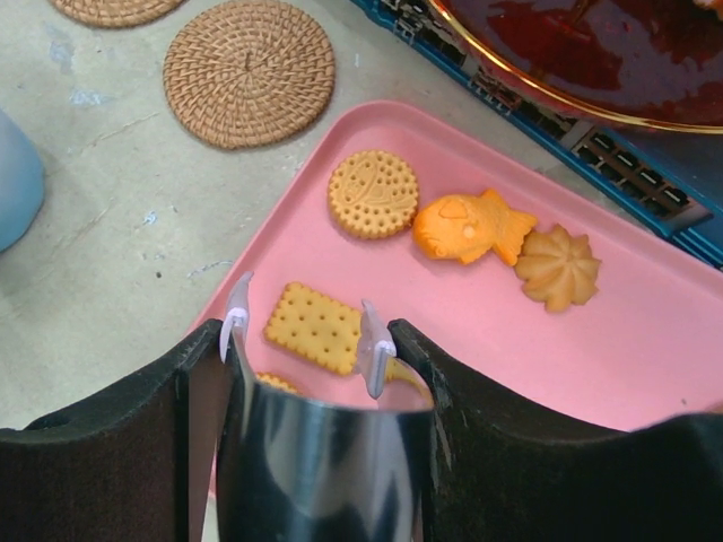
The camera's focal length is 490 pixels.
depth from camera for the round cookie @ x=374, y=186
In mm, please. 254
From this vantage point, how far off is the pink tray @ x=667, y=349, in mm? 240
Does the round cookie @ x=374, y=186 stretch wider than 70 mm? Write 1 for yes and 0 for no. 0
